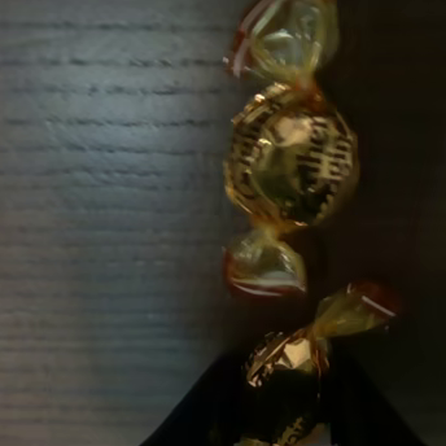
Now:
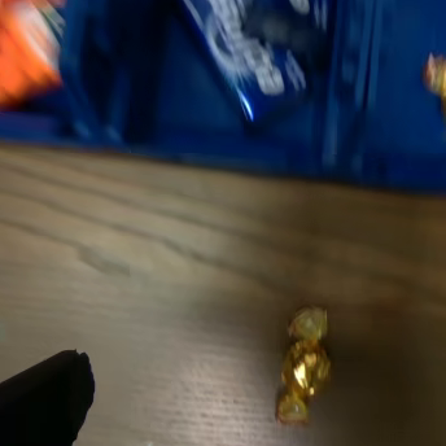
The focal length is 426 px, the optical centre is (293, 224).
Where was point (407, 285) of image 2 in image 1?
out of view
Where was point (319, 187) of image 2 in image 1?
out of view
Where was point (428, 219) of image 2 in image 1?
out of view
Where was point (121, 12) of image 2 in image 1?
out of view
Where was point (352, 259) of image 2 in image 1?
out of view
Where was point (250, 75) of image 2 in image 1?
out of view
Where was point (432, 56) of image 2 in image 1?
out of view
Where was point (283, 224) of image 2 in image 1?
out of view
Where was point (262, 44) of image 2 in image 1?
out of view
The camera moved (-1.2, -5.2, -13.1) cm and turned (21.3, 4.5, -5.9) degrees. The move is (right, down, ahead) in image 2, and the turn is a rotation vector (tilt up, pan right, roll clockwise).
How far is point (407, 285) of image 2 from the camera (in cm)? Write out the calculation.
Match in image 1: out of view, so can't triangulate
Depth by eye ≈ 22.1 cm
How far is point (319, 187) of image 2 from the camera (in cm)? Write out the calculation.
Match in image 1: out of view, so can't triangulate
Depth by eye ≈ 22.1 cm
